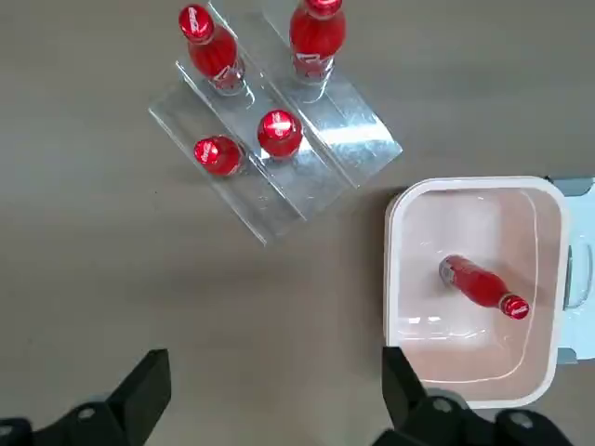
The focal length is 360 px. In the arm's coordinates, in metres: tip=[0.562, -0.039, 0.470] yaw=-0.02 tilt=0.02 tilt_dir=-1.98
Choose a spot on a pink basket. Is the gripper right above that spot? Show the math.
Pink basket: pixel (475, 183)
Where the gripper would land: (296, 219)
Error right in the image ≈ 0.235 m
Error up in the image ≈ 0.062 m
Image right, in the arm's axes = (cos(yaw), sin(yaw)) = (cos(-0.02), sin(-0.02)) = (1.000, -0.020)
Image up, in the arm's axes = (-sin(yaw), cos(yaw)) = (0.020, 1.000)
Move = error right × image right + error up × image up = 0.235 × (1.000, -0.020) + 0.062 × (0.020, 1.000) = (0.236, 0.057) m
New position = tip + move = (0.562, -0.039) + (0.236, 0.057) = (0.798, 0.018) m
Length of the move = √(0.236² + 0.057²) = 0.243 m
Lined up (within 0.02 m)? 0.243 ≥ 0.02, so no
